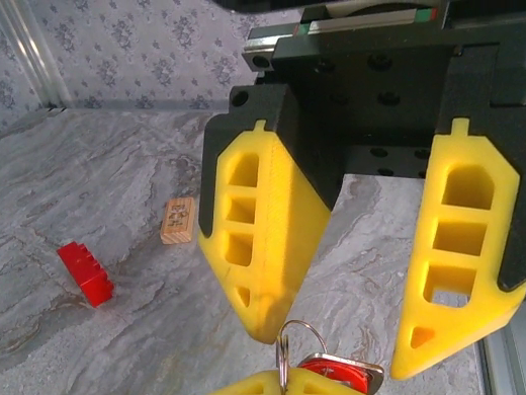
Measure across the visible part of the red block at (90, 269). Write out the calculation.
True span ≈ 2.6 cm
Opposite edges: (74, 280), (99, 263)
Span in the image = √((99 - 74)² + (280 - 263)²) = 30 px
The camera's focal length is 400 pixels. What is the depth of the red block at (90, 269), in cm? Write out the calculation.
Depth = focal length · true span / span in the image = 400 · 2.6 / 30 = 34.7 cm
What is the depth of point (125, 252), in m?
0.411
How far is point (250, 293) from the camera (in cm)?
11.7
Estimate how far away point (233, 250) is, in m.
0.124
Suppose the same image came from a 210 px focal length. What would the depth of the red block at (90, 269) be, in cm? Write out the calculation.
Depth = focal length · true span / span in the image = 210 · 2.6 / 30 = 18.2 cm
